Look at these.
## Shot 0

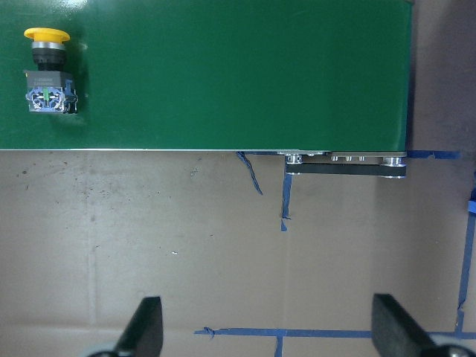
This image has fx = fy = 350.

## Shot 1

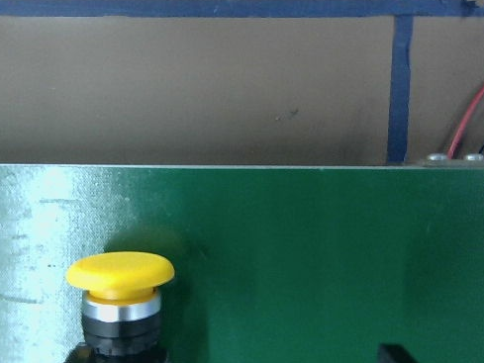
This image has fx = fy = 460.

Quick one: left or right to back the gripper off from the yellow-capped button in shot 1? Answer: right
